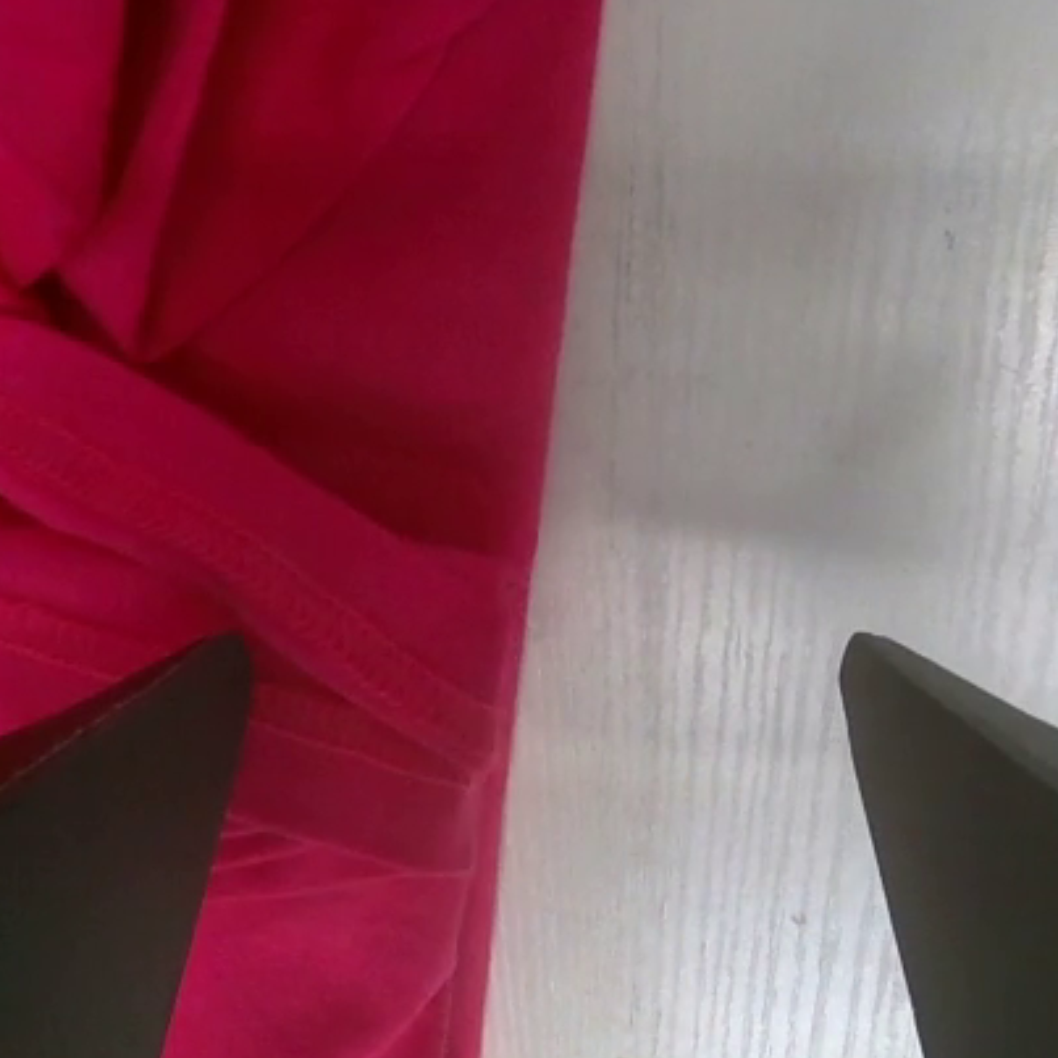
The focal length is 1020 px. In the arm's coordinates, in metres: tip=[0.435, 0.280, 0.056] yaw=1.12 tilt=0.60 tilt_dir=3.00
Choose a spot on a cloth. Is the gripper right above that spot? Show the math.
Cloth: pixel (98, 295)
Spot straight below the gripper: (582, 558)
Gap right in the picture ≈ -0.071 m
Gap up in the picture ≈ 0.049 m
Picture right, in the arm's axes = (cos(yaw), sin(yaw)) = (cos(1.12), sin(1.12)) = (0.436, 0.900)
Picture up, in the arm's axes = (-sin(yaw), cos(yaw)) = (-0.900, 0.436)
Move = gap right × picture right + gap up × picture up = -0.071 × (0.436, 0.900) + 0.049 × (-0.900, 0.436) = (-0.075, -0.043) m
Target = tip + move = (0.435, 0.280) + (-0.075, -0.043) = (0.360, 0.237) m
Distance to move = √((-0.075)² + (-0.043)²) = 0.086 m
Lined up (within 0.02 m)? 0.086 ≥ 0.02, so no
